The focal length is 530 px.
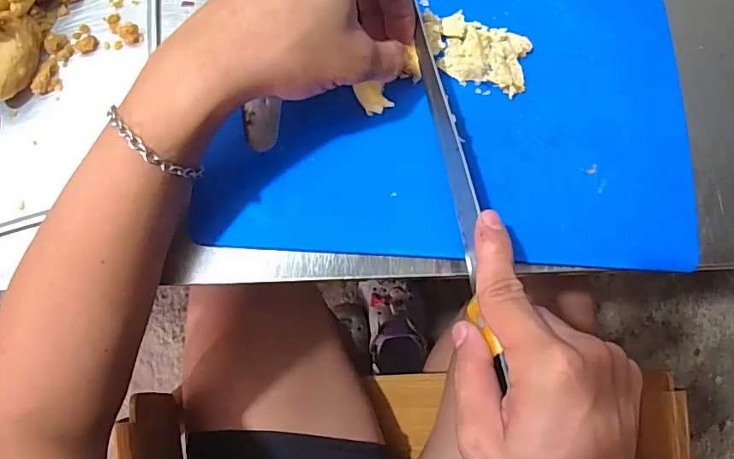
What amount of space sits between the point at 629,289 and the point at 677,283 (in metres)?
0.149

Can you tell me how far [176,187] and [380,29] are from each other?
0.517ft

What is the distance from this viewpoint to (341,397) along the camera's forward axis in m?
0.499

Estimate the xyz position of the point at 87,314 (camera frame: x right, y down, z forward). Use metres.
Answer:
(-0.138, 0.039, 0.231)

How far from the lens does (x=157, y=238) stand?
25.8 centimetres

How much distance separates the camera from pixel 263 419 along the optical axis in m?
0.453

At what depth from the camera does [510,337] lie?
228mm

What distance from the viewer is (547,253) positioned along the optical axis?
0.315 m

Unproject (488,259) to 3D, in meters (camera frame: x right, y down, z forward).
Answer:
(0.060, 0.015, 0.256)

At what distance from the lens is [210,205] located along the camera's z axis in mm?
303

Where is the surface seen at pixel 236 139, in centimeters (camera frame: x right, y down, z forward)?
(-8.0, -5.5, 31.2)

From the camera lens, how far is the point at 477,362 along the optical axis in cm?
25.3

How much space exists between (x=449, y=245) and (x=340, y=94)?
113 millimetres

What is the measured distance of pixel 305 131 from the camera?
315 mm

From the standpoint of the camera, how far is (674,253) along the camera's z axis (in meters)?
0.321

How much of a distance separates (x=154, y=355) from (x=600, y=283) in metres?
1.000
